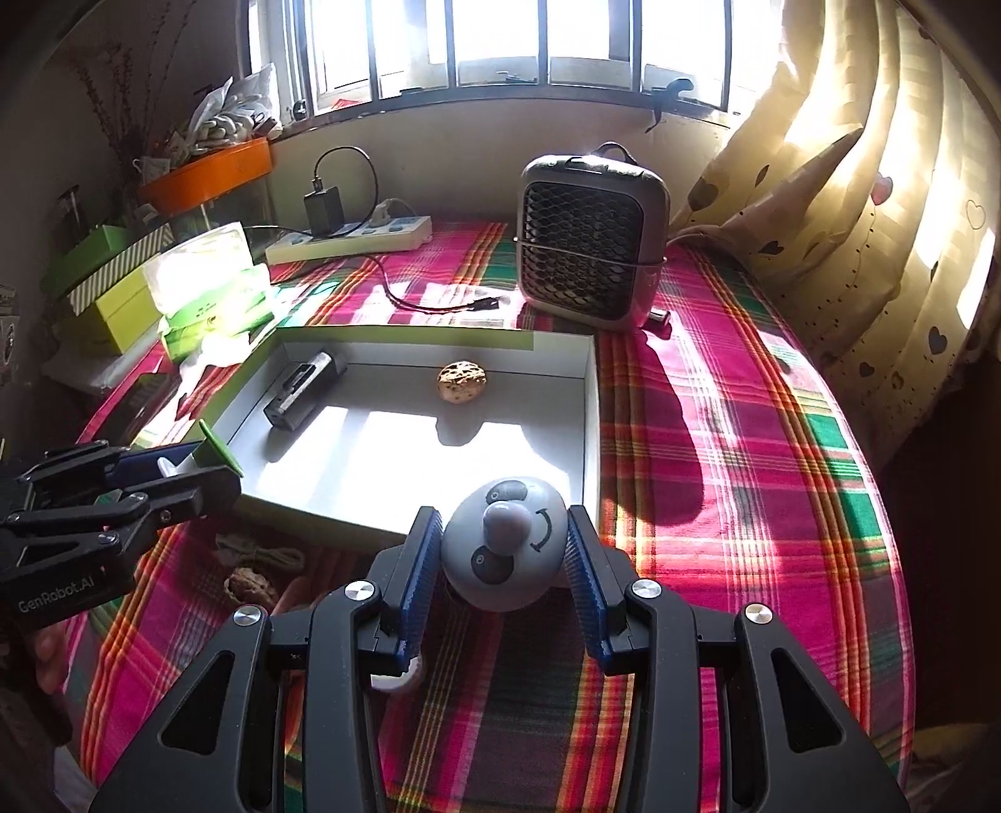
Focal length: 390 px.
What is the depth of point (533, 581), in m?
0.097
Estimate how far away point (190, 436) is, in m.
0.186
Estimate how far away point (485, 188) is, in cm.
53.1
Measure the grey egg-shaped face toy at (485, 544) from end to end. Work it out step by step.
Actual size ≈ 3.5 cm
Opposite edges: (442, 544), (565, 544)
Size in pixels = 565 − 442 = 123 px
